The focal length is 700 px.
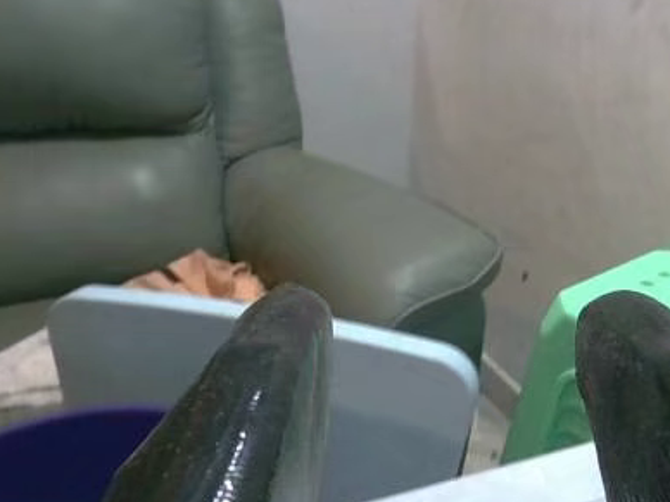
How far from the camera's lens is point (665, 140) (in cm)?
92.8

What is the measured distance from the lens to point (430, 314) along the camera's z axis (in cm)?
81.2

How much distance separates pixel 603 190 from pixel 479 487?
923mm

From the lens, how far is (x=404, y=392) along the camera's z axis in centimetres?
53.4

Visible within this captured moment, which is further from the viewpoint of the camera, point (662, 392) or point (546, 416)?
point (546, 416)

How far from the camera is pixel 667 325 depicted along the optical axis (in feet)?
0.266

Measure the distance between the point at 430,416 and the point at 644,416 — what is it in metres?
0.473

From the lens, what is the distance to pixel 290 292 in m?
0.096

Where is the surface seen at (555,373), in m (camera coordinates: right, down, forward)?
(0.228, 0.127, 0.704)

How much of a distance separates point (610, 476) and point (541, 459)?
0.521 ft

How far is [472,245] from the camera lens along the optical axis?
2.784ft

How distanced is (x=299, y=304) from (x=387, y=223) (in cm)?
81.7

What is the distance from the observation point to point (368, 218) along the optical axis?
92.2 centimetres

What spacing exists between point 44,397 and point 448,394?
541mm

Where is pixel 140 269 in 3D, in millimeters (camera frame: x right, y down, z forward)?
(-293, 30, 1094)

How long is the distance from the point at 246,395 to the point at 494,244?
81.6 cm

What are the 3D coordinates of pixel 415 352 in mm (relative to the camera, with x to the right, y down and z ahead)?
(61, 78, 527)

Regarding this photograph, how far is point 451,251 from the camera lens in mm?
841

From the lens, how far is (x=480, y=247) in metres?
0.848
